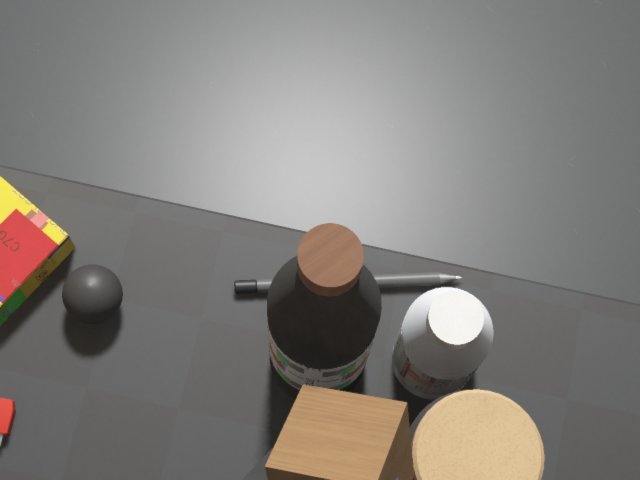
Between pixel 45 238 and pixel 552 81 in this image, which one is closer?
pixel 45 238

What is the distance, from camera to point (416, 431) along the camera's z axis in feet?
2.10

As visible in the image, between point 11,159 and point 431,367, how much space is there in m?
1.12

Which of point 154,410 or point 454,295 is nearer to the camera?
point 454,295

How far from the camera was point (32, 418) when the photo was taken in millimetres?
775

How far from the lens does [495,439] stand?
25.16 inches

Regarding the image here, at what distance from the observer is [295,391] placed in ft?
2.48

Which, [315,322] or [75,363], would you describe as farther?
[75,363]

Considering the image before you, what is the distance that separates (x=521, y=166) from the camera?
5.649 feet

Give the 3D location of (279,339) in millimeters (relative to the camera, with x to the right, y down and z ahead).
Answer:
(-21, 51, 653)

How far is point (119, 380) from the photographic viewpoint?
783 mm

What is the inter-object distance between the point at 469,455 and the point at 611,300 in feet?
0.70

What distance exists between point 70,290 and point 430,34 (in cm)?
110.2

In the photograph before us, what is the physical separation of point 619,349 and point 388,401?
265 mm

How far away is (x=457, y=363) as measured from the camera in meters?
0.70

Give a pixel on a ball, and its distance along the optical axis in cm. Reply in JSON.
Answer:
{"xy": [92, 294], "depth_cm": 76.1}

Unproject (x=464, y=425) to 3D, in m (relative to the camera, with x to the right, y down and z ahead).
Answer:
(0.073, 0.094, 0.641)

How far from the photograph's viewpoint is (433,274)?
0.80m
